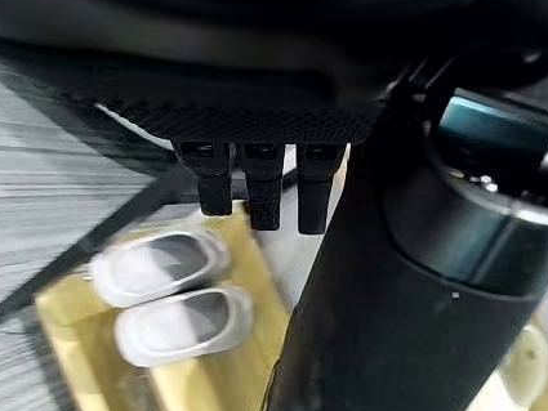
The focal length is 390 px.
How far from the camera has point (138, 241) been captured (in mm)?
527

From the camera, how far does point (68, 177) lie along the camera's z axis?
851mm

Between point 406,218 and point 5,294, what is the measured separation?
774mm

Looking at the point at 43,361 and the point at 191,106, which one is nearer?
the point at 191,106

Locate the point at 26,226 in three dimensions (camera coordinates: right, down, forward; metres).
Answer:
(-0.443, 0.038, 0.746)

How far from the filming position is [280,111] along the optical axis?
0.237 feet

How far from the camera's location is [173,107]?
0.07 metres

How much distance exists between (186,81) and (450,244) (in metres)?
0.05

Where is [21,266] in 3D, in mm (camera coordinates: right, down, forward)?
(-431, 104, 708)

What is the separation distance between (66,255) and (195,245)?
0.18 metres

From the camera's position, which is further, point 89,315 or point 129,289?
point 89,315

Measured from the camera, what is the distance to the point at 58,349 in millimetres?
602

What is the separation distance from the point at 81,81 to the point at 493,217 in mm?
65

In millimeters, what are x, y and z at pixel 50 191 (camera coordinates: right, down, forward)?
(-433, -27, 809)

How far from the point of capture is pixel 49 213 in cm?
78.9

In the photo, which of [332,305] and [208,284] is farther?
[208,284]

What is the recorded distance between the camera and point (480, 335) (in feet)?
0.22

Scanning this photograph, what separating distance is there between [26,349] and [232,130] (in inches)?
28.84

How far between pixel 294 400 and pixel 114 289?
18.53 inches

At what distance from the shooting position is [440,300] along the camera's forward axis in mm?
65

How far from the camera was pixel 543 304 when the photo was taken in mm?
517

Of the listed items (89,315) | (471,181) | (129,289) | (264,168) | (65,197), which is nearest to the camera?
(471,181)

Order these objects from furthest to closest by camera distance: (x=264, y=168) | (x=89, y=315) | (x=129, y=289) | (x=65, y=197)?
(x=65, y=197), (x=89, y=315), (x=129, y=289), (x=264, y=168)
